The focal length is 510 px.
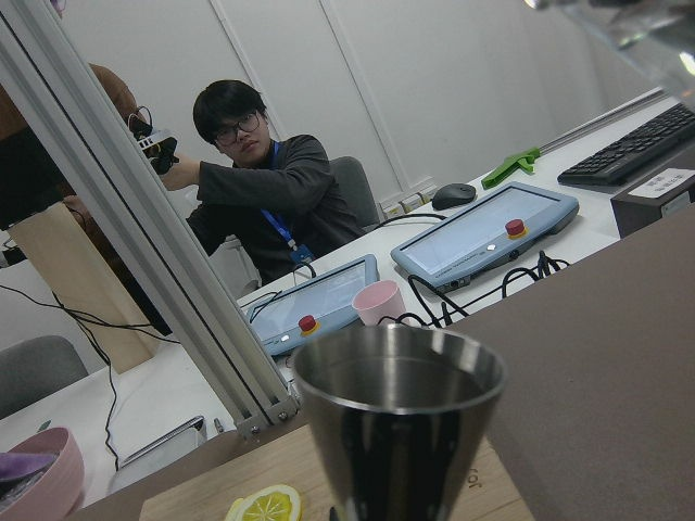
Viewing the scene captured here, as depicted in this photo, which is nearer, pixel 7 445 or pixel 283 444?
pixel 283 444

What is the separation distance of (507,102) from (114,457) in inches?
87.47

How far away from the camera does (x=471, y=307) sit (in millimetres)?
743

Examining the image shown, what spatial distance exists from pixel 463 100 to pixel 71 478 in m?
2.176

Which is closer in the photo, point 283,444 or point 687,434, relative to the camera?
point 687,434

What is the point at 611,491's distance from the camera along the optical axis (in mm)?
324

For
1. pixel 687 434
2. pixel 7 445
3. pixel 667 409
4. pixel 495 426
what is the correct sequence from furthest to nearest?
pixel 7 445
pixel 495 426
pixel 667 409
pixel 687 434

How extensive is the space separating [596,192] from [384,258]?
1.349 feet

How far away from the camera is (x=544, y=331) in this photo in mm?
485

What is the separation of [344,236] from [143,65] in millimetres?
1285

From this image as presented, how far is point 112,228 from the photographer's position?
1.461 feet

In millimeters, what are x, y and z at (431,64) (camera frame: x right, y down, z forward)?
(380, -904, 2296)

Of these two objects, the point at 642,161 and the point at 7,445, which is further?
the point at 7,445

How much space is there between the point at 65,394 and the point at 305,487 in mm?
1031

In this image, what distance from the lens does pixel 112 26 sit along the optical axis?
2048 mm

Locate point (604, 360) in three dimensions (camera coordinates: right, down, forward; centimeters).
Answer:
(21.3, 8.1, 42.0)

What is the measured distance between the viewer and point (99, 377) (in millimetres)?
1213

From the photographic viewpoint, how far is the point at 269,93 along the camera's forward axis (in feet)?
7.303

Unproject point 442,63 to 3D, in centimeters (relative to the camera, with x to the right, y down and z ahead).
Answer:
(43.0, -91.1, 230.1)

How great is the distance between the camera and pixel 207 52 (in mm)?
2133

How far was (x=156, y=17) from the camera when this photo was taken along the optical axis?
206.3 centimetres

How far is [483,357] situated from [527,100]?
245.6 centimetres

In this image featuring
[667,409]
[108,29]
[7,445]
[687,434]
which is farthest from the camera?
[108,29]
